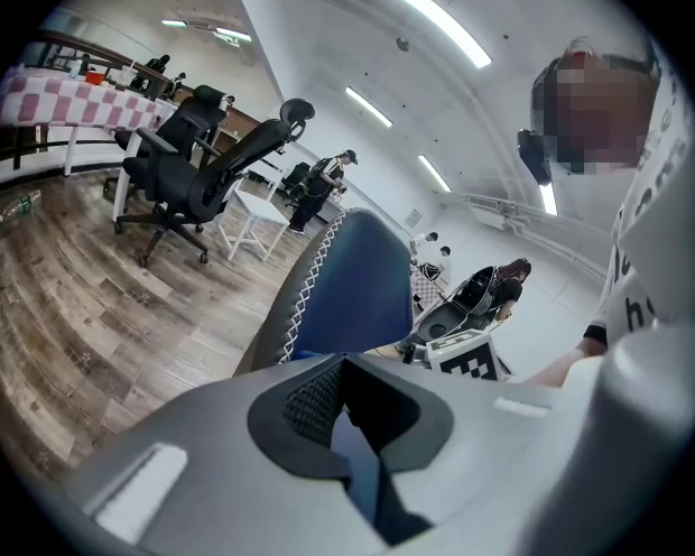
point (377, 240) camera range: 0.239 meters
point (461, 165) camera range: 3.212 meters
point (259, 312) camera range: 1.005 meters
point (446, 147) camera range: 3.029 meters
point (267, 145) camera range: 0.735 meters
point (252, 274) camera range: 1.222 meters
